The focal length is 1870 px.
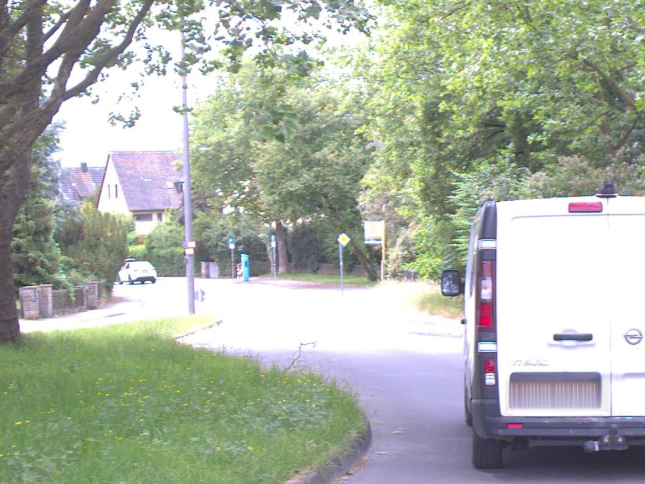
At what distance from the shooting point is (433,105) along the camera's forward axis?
49.0 m

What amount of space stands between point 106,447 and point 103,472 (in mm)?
1179

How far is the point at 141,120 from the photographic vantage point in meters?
33.0

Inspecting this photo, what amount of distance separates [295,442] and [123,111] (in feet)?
69.5

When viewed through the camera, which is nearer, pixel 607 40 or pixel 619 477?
pixel 619 477

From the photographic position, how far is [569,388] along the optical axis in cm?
1219

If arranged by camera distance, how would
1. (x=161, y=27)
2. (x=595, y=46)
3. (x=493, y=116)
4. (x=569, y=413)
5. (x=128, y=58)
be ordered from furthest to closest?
(x=493, y=116) → (x=595, y=46) → (x=161, y=27) → (x=128, y=58) → (x=569, y=413)

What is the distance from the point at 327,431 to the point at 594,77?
2539 cm

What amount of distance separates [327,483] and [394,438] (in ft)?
11.9

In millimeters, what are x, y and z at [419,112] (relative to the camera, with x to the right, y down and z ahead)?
(2876, -3807, 55459)

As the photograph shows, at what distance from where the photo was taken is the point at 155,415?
48.2 feet

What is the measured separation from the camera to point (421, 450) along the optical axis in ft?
48.7

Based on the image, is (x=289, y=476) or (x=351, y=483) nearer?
(x=289, y=476)

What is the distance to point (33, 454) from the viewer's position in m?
12.1

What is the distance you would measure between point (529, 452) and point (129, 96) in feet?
68.9

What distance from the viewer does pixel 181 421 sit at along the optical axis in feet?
48.6

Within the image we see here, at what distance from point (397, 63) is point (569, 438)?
38.1 m

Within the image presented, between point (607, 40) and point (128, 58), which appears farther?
point (607, 40)

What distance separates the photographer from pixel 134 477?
1117 centimetres

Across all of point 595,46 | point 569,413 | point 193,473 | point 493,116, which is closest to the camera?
point 193,473

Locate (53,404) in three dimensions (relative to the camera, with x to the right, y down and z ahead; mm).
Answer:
(-2274, 1366, 15843)

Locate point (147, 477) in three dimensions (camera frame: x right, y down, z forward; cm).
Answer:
(-102, 136, 1090)

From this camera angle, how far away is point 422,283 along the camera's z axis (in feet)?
222
